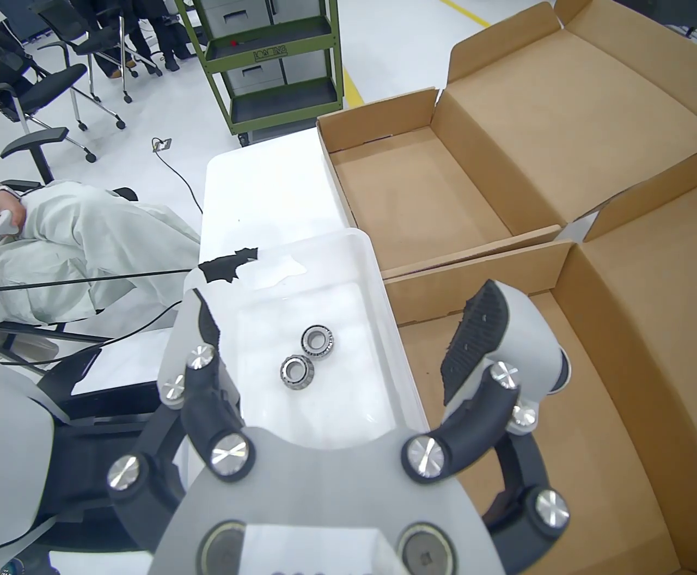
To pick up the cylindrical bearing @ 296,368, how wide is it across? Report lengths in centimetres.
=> Looks like 3.7 centimetres.
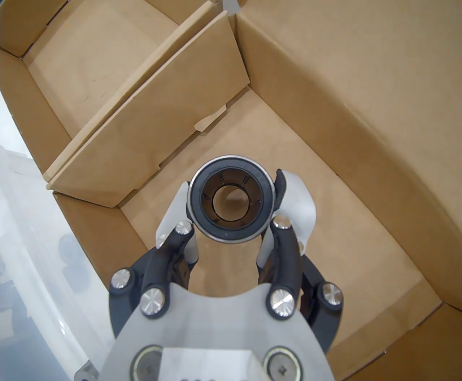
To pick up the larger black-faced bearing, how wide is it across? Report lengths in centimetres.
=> Looks like 4.8 centimetres.
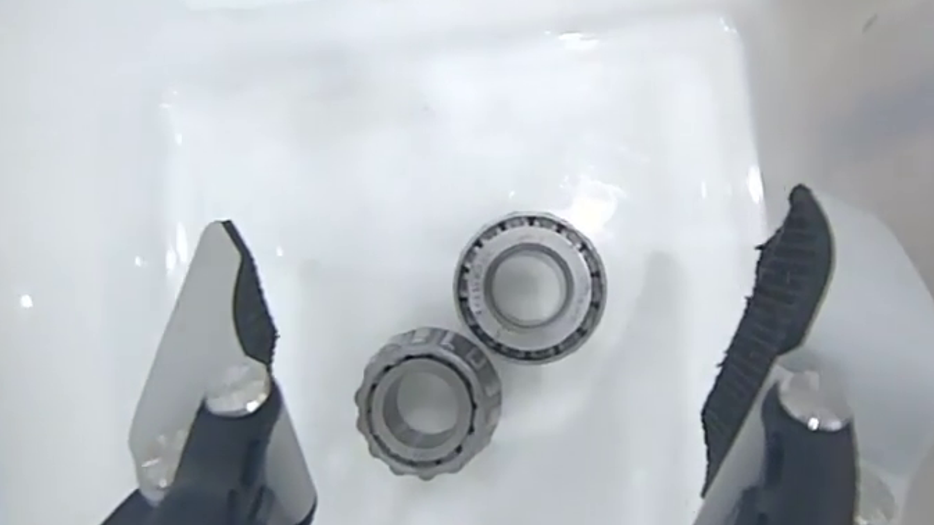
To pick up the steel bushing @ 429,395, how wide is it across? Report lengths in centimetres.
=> Looks like 3.7 centimetres.
